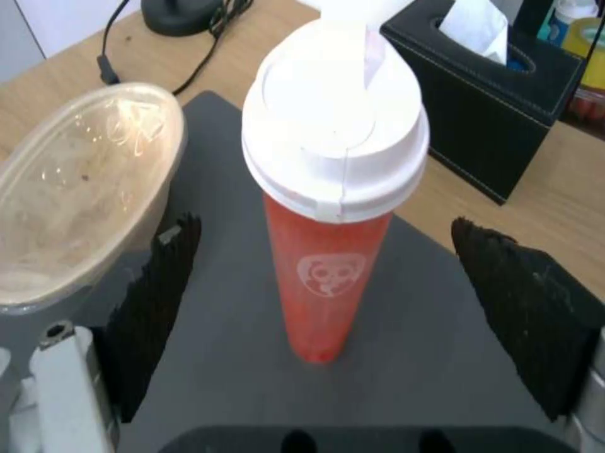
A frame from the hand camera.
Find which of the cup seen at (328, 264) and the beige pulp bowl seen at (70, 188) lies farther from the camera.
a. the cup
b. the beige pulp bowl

b. the beige pulp bowl

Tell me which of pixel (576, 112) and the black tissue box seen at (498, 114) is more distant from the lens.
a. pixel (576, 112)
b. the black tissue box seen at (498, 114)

a. pixel (576, 112)

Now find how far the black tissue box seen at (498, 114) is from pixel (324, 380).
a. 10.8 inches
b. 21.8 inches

a. 10.8 inches

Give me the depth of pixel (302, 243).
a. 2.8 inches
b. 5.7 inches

b. 5.7 inches

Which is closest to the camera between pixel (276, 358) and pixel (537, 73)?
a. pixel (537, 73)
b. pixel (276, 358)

b. pixel (276, 358)

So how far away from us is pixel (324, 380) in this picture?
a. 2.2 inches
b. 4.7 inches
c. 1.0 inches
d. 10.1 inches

d. 10.1 inches

